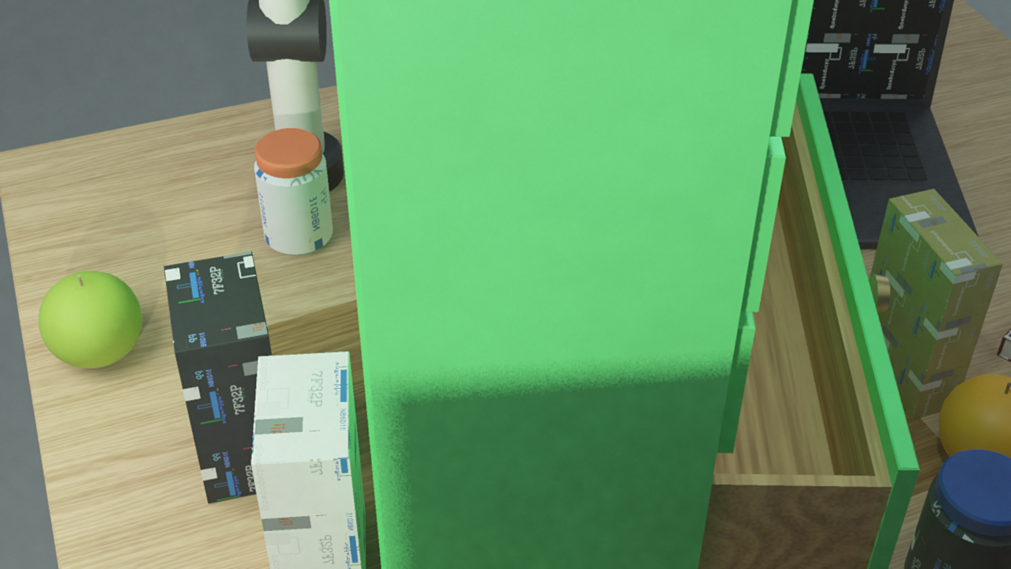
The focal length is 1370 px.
> From the camera, how far is the jar located at (x=293, y=191)?
A. 0.419 m B. 0.705 m C. 1.187 m
C
> Camera-wise, the box located at (x=309, y=462) or point (x=172, y=375), which is closer?
A. the box located at (x=309, y=462) B. point (x=172, y=375)
A
> Tell me how far into the scene point (x=395, y=401) sits, measured from the camera.
A. 0.385 m B. 0.731 m C. 1.388 m
B
> Please report the distance between the lens and point (x=355, y=557).
A. 0.206 m B. 0.434 m C. 0.912 m D. 1.918 m
C
> Depth reading at point (x=967, y=268)?
A. 0.622 m B. 0.998 m C. 1.601 m D. 0.388 m
B
> How far is point (x=386, y=559) from where the picture was taken?
A. 0.824 m B. 1.259 m C. 1.923 m D. 2.939 m
A
> depth of point (x=262, y=190)
A. 0.599 m B. 1.198 m
B
